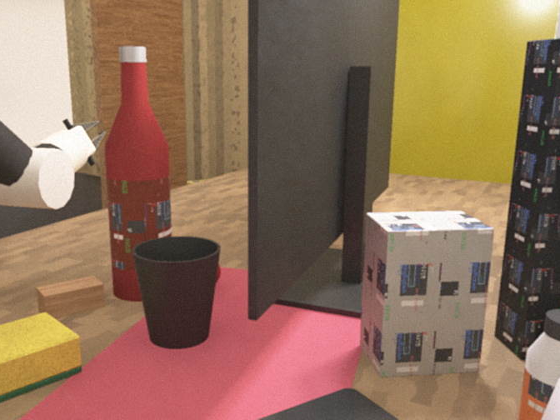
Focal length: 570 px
Depth order question: does the cup seen at 177,288 come after the block seen at 71,297 going away from the camera? no
How far back from the lens is the box seen at 424,292, in cm? No need to be exact. Spell it out. fifty-one centimetres
For the point at 147,233 and the point at 55,364, whose distance to the camera is larger? the point at 147,233
How far back from the lens is the point at 7,187, in cm? No need to be exact. Spell it out. seventy-five centimetres
